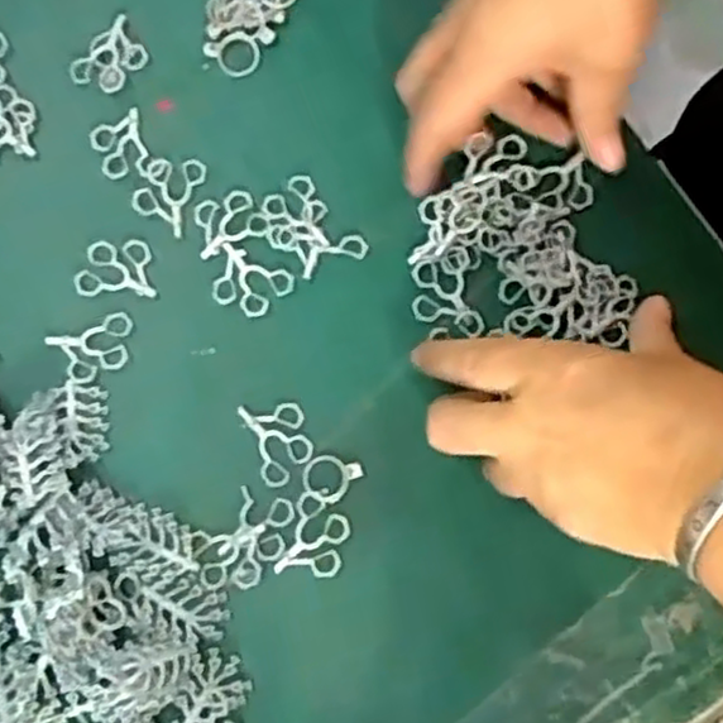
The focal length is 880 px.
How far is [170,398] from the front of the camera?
37.8 cm

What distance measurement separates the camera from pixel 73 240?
1.262 feet

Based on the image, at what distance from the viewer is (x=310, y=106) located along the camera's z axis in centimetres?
39.4

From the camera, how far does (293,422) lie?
376mm

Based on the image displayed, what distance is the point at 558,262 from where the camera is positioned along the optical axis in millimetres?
374

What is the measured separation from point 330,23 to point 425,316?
0.142m

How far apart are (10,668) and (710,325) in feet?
1.061

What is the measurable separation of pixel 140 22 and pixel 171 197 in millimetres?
86

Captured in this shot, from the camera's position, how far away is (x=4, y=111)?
0.391 m

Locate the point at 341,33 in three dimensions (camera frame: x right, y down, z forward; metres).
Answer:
(-0.009, -0.149, 0.398)

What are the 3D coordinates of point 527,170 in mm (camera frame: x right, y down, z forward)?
(73, -84, 386)

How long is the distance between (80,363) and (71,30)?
0.155 m

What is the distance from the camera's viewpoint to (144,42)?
1.304 feet

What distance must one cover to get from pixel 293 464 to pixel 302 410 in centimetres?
2.3

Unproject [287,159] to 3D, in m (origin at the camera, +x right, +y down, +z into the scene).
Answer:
(-0.033, -0.090, 0.391)

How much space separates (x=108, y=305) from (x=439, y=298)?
14.4cm

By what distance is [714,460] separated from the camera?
0.936 feet

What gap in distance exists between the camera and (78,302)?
0.381 metres
